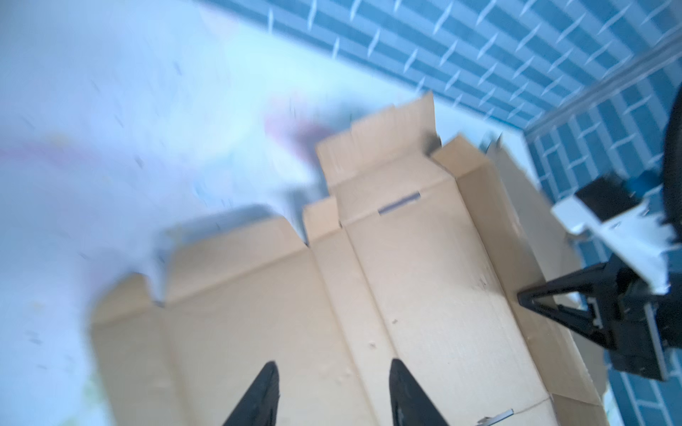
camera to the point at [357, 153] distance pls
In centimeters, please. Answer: 30.7 cm.
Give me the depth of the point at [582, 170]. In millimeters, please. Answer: 632 mm.
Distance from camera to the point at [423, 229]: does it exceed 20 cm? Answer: Yes.
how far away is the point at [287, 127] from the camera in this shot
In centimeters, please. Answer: 35.9 cm.
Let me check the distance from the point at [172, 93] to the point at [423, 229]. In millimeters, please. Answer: 361 mm.
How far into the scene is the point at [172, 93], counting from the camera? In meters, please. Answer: 0.302 m.
